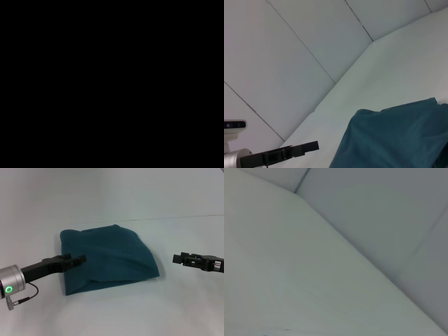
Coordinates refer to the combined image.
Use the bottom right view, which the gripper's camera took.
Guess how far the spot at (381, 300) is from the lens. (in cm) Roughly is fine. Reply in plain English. 83 centimeters from the camera.
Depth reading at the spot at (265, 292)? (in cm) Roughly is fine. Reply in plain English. Roughly 56 centimeters.
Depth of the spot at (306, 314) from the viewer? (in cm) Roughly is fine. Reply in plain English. Roughly 58 centimeters.
